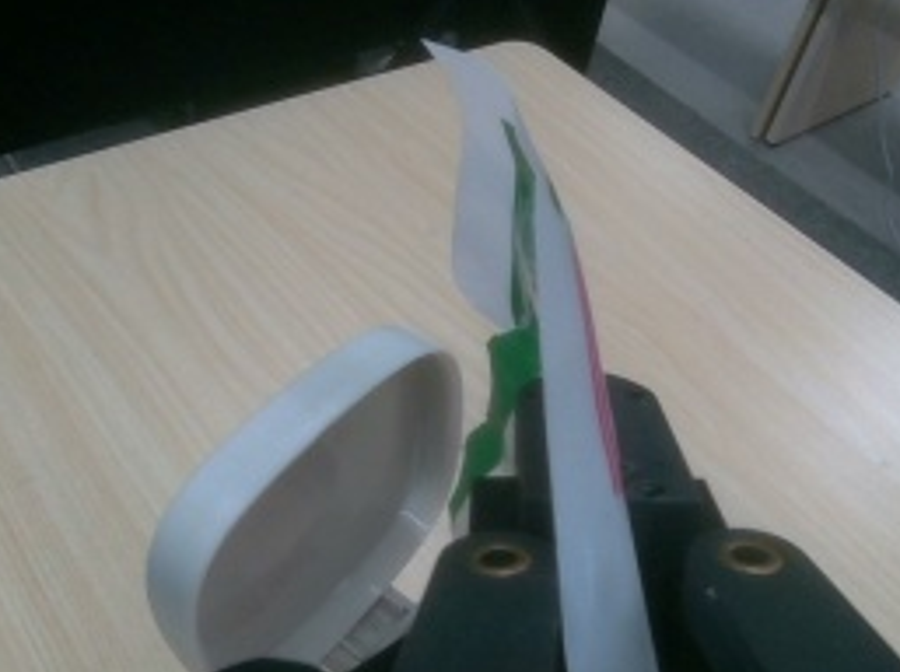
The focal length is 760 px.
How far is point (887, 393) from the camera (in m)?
0.398
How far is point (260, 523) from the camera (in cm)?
12.4
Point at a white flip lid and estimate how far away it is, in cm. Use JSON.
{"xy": [299, 488], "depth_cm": 13.1}
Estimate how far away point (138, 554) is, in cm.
28.8
